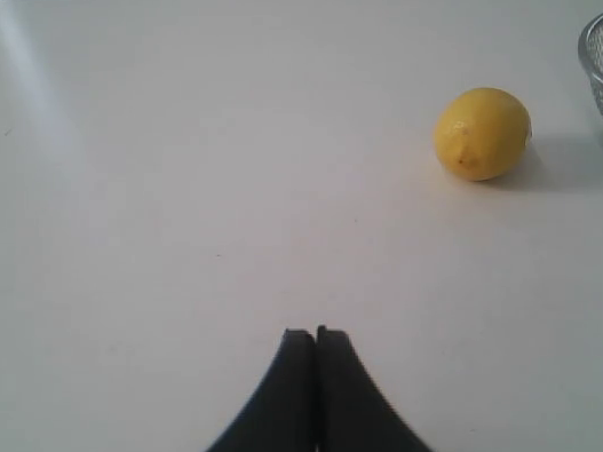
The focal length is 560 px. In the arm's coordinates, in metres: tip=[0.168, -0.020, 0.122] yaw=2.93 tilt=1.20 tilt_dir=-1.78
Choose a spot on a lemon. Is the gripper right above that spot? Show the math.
Lemon: pixel (482, 133)
Spot straight below the gripper: below the picture
Gap right in the picture ≈ 0.103 m
Gap up in the picture ≈ 0.217 m
Picture right, in the arm's axes = (cos(yaw), sin(yaw)) = (cos(2.93), sin(2.93)) = (-0.978, 0.210)
Picture up, in the arm's axes = (-sin(yaw), cos(yaw)) = (-0.210, -0.978)
Move = gap right · picture right + gap up · picture up = 0.103 · (-0.978, 0.210) + 0.217 · (-0.210, -0.978) = (-0.146, -0.191) m
Target = tip + move = (0.168, -0.020) + (-0.146, -0.191) = (0.022, -0.211) m
Length of the move = √((-0.146)² + (-0.191)²) = 0.240 m
Lined up (within 0.02 m)? 0.240 ≥ 0.02, so no
